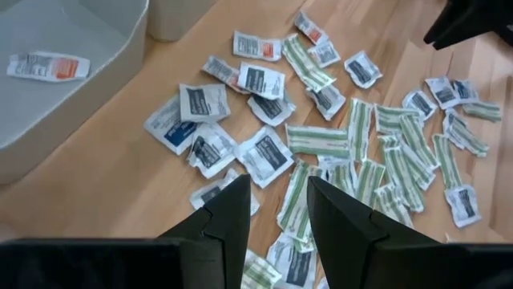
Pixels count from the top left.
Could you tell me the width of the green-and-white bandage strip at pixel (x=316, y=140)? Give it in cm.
approximately 3.5 cm
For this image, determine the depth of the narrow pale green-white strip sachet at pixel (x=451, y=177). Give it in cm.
approximately 37.0 cm
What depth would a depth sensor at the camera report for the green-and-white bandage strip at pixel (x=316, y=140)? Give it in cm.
approximately 31.4 cm
